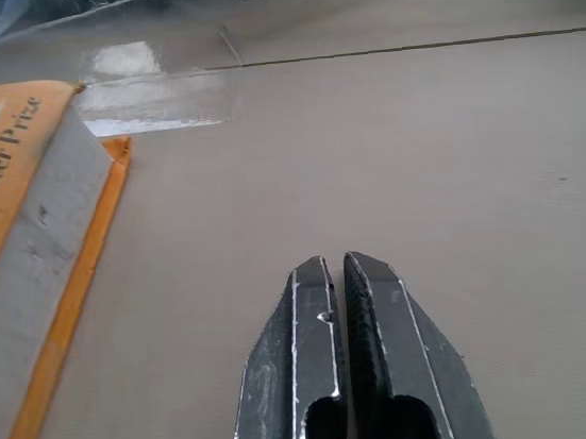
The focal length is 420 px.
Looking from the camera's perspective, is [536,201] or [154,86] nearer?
[536,201]

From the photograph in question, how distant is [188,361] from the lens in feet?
0.32

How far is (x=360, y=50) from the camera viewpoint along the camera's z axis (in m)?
0.17

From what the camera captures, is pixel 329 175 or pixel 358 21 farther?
pixel 358 21

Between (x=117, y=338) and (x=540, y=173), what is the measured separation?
0.408 feet

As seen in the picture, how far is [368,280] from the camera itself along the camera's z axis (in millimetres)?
82

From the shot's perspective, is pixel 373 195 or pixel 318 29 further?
pixel 318 29

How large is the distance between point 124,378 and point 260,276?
0.133ft

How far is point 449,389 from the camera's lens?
0.199ft

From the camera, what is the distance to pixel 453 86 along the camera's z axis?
0.490ft

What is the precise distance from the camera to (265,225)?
12.2 centimetres

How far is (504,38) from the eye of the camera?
0.16 meters

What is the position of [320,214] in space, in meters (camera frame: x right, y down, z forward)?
(0.008, -0.001, 0.121)

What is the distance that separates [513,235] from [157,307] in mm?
94

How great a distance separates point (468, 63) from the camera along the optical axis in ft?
0.52

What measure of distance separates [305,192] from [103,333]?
6.7 cm

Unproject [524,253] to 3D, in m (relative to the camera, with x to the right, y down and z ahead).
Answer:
(0.058, 0.009, 0.104)

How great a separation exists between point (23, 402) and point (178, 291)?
0.140 feet

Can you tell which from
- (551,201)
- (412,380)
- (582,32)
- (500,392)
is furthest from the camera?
(582,32)

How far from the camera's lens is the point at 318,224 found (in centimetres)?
11.9

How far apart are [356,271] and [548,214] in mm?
59

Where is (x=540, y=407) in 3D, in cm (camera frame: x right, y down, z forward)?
(5.1, 3.9, 8.5)

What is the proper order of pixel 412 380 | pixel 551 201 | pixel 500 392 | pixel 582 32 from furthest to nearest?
pixel 582 32 > pixel 551 201 > pixel 500 392 > pixel 412 380
